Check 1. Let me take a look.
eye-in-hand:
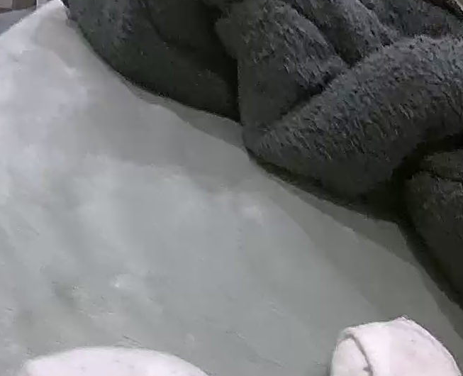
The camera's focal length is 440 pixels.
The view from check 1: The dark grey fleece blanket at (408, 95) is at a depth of 25 centimetres.
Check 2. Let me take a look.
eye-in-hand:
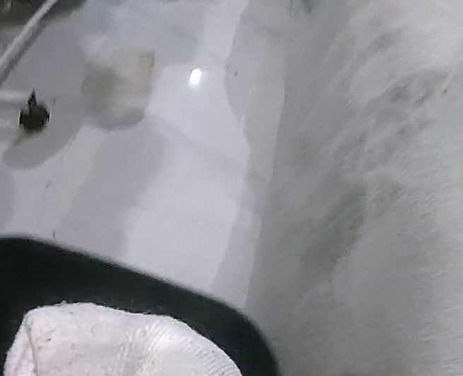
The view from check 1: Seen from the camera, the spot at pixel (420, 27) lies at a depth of 37 centimetres.
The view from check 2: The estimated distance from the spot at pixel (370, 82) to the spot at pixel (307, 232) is 10 centimetres.
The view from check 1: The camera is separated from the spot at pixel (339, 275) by 24 centimetres.
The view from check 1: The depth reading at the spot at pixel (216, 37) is 30 centimetres.
